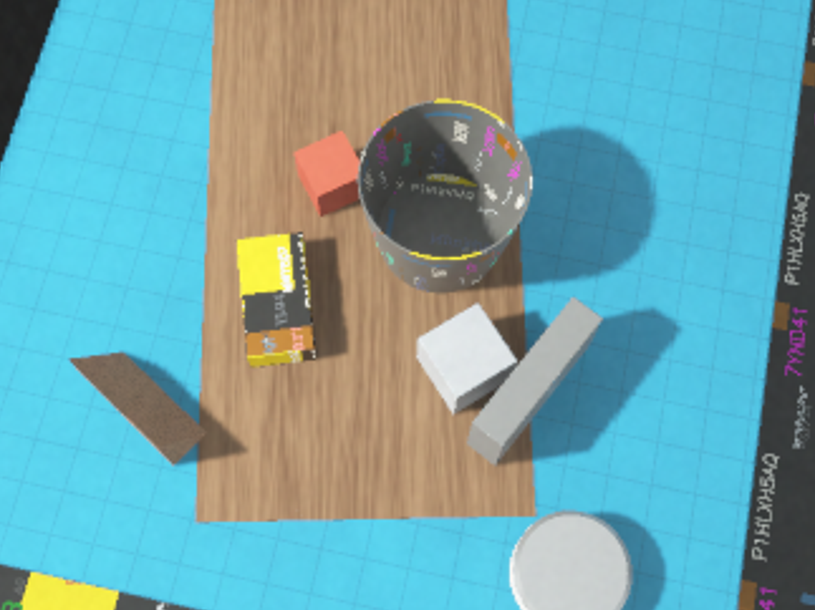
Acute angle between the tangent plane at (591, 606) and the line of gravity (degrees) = 89
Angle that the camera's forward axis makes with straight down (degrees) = 18
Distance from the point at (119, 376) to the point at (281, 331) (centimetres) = 12
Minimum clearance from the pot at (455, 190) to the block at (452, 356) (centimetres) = 2
